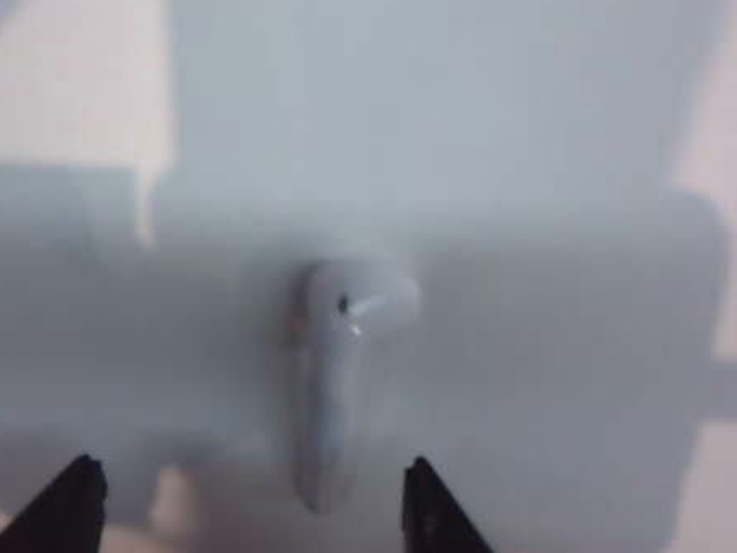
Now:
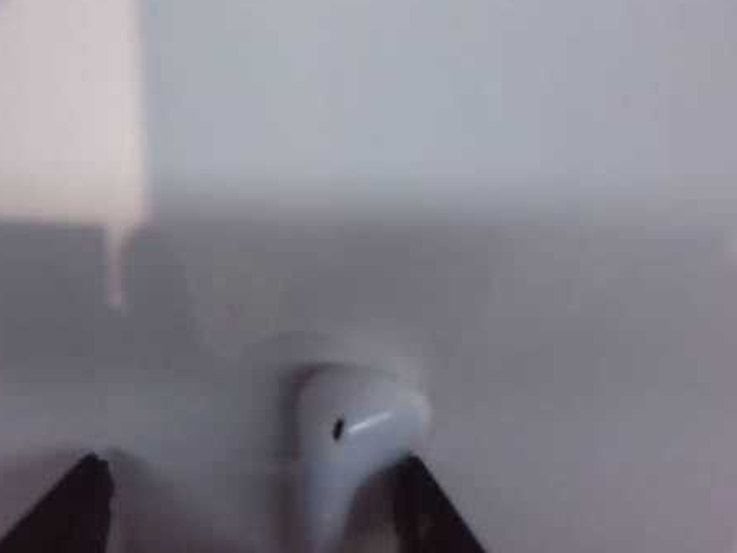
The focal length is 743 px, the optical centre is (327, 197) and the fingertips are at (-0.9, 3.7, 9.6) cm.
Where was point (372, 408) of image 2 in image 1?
[370, 289]
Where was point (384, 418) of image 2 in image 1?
[380, 300]
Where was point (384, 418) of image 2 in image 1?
[380, 300]
